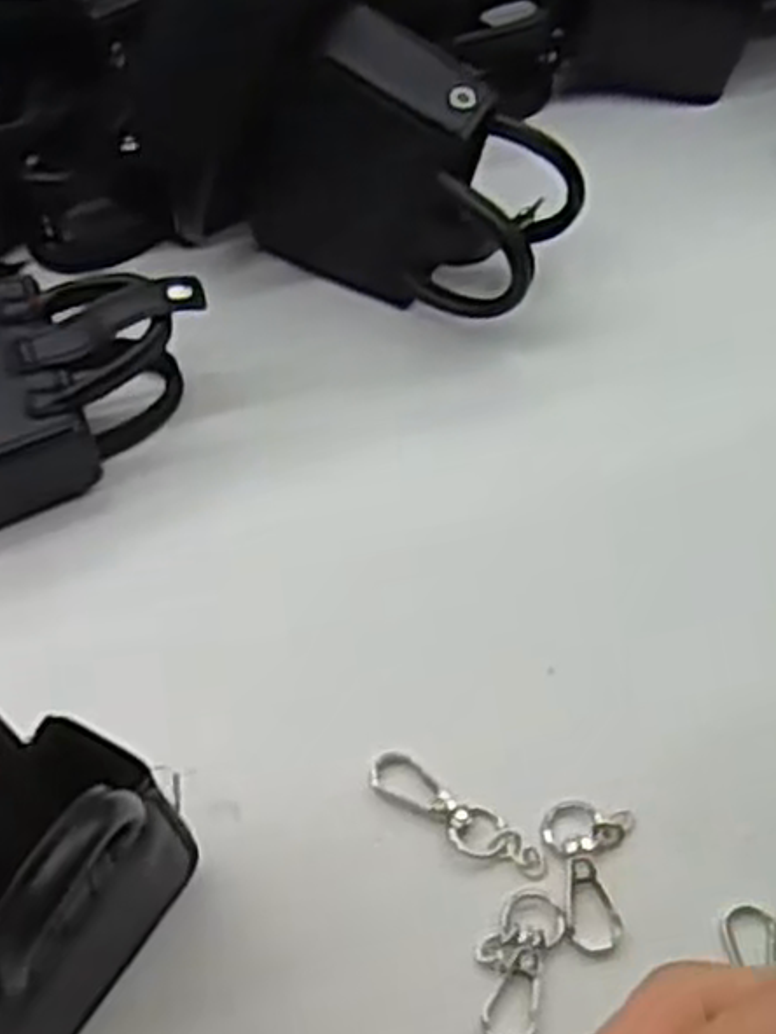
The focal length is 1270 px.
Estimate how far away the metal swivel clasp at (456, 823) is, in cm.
33.4
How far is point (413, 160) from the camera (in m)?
0.383
